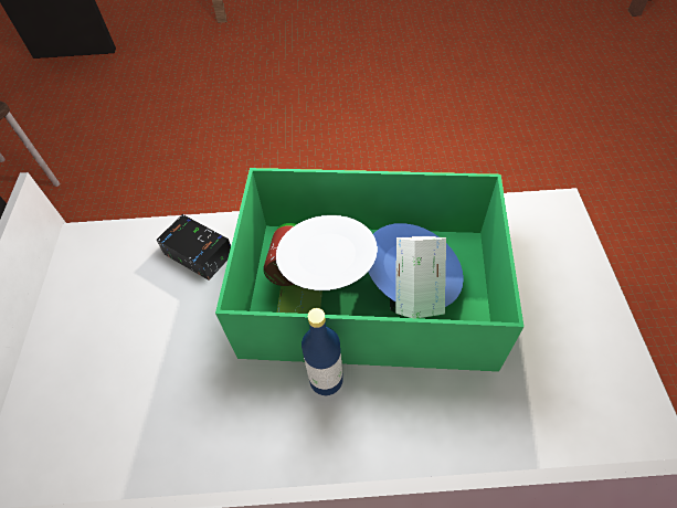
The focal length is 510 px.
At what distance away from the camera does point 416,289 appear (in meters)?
1.066

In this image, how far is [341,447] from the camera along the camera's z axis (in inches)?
42.09

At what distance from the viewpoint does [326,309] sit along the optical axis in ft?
4.123

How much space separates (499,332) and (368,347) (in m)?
0.273

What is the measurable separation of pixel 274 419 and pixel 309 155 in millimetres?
1648

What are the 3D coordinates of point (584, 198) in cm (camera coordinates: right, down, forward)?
(111.3, -25.2, 229.5)

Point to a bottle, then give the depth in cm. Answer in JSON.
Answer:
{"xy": [321, 355], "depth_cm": 97.4}

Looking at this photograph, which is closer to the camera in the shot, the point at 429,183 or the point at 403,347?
the point at 403,347

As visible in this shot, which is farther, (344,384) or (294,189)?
(294,189)

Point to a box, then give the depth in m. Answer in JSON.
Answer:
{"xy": [421, 276], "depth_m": 1.068}

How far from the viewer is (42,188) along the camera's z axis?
2.466 metres

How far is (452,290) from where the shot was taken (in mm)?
1222

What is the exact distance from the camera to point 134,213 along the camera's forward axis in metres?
2.350

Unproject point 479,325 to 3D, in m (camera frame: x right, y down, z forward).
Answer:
(0.272, 0.137, 0.978)

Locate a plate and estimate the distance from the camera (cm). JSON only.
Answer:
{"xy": [326, 252], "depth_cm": 115.6}

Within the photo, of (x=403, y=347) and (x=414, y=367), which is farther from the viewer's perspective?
(x=414, y=367)

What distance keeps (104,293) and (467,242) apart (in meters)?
0.953

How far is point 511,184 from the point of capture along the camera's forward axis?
7.738 ft

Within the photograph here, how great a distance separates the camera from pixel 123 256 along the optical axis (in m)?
1.379

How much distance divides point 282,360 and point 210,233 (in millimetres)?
387
